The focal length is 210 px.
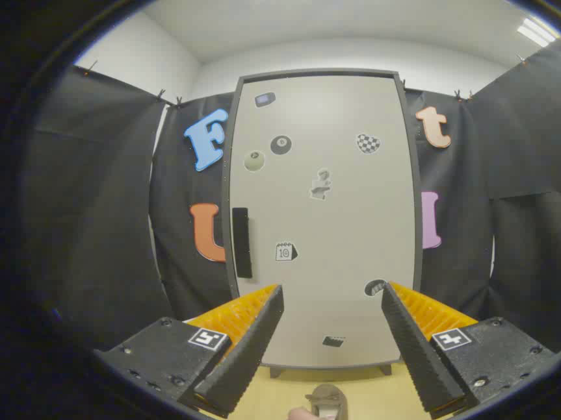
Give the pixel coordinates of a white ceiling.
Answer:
(322,20)

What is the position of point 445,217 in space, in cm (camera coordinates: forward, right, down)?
(77.0, 77.5, 5.1)

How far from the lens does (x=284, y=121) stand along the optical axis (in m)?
0.396

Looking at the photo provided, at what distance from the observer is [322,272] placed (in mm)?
373

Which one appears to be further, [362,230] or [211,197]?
[211,197]

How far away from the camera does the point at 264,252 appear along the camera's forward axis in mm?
402

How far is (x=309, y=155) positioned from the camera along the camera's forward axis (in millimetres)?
381

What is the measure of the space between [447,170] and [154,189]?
1.605 meters

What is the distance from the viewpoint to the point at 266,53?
1.308 meters

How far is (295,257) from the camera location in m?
0.387

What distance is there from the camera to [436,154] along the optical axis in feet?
2.559

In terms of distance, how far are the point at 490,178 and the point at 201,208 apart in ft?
4.857

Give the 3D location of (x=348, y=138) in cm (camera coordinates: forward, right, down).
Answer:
(36.0, 12.3, -15.7)

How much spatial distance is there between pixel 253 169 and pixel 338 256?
25.1cm

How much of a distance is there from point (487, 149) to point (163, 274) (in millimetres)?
1959

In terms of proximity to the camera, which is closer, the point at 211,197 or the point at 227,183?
the point at 227,183

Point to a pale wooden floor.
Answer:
(290, 396)

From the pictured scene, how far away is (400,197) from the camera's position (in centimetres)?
33.2
